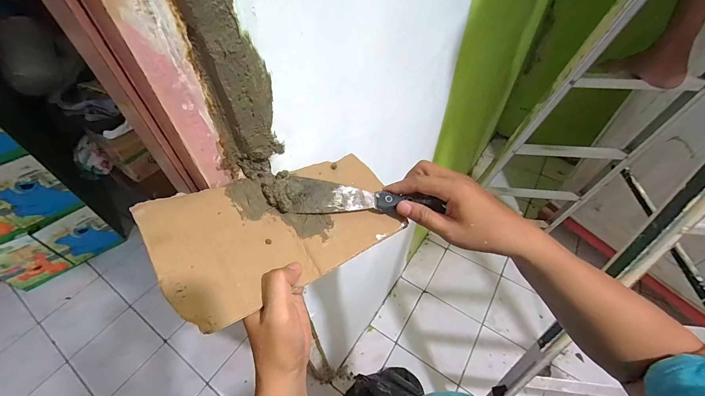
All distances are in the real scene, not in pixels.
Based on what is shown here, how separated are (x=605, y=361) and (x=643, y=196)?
1.022 metres

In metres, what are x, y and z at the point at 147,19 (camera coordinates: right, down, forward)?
(-0.148, -0.129, 0.214)

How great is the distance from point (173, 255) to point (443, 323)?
1.467 metres

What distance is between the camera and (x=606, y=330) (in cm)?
32.2

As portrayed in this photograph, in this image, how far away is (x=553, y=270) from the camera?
0.307m

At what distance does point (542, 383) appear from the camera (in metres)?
0.861

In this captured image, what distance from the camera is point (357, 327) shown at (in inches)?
56.04

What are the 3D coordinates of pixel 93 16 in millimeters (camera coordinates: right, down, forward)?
(-190, -133, 218)

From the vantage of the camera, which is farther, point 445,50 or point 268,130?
point 445,50

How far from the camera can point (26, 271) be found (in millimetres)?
1580

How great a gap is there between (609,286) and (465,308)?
131.6 cm

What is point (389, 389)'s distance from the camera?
1.059 metres

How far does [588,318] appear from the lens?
32.4cm

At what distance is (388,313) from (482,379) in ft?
1.561

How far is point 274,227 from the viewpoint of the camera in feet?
1.030

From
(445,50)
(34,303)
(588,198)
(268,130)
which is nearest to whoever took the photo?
(268,130)

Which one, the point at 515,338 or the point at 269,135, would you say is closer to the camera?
the point at 269,135

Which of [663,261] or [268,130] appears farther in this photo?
[663,261]

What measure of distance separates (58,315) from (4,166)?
0.804m

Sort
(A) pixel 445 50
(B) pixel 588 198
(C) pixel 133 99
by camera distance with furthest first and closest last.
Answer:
1. (B) pixel 588 198
2. (A) pixel 445 50
3. (C) pixel 133 99

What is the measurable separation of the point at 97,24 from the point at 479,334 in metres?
1.613

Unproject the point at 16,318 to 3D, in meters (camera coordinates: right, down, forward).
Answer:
(-1.775, 0.638, 1.567)

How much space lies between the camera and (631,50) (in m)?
0.905
